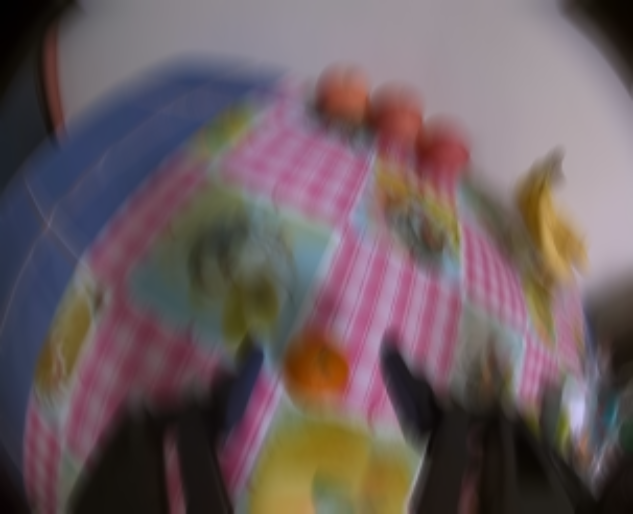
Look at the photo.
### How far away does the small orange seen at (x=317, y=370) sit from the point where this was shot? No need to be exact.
The camera is 114 mm from the small orange seen at (x=317, y=370).

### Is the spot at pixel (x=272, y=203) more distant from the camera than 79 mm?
yes

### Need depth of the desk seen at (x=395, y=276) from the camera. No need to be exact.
Somewhere near 183 mm.

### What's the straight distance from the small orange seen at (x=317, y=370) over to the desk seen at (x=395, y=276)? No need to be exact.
Just about 103 mm.

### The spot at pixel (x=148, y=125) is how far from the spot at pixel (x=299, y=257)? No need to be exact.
Close to 251 mm.

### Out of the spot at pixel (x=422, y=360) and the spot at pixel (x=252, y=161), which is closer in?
Should be the spot at pixel (x=422, y=360).

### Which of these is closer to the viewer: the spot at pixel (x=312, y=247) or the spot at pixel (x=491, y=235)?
Looks like the spot at pixel (x=312, y=247).

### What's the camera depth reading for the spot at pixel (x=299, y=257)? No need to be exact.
168 mm, roughly.

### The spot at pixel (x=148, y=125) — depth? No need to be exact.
189 mm from the camera.

